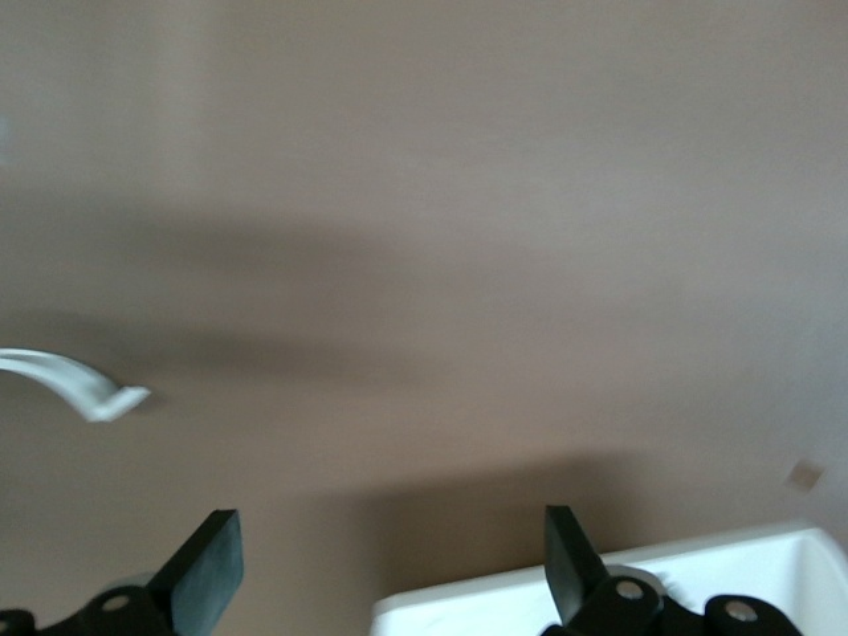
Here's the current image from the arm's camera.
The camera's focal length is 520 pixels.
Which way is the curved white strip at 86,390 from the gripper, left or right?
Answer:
Left
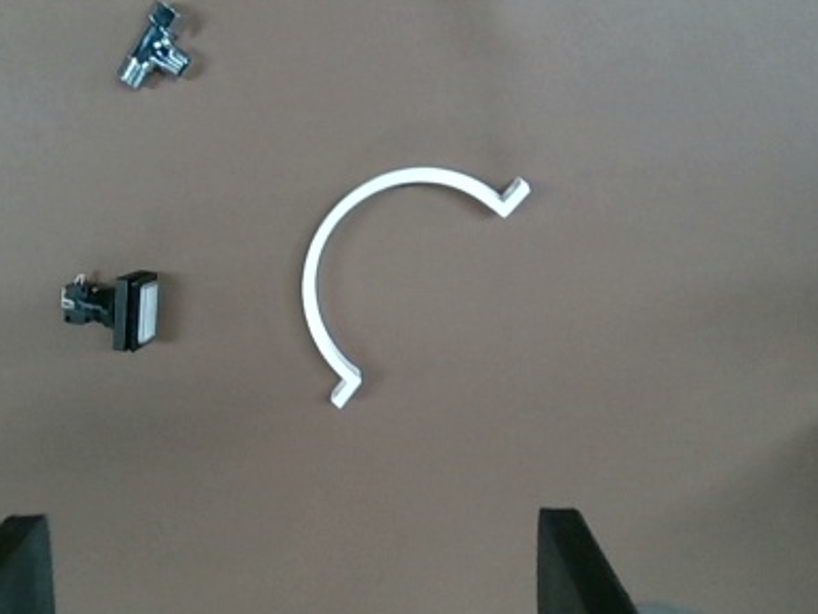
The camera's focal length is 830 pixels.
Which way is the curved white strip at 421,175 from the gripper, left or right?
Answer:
Right
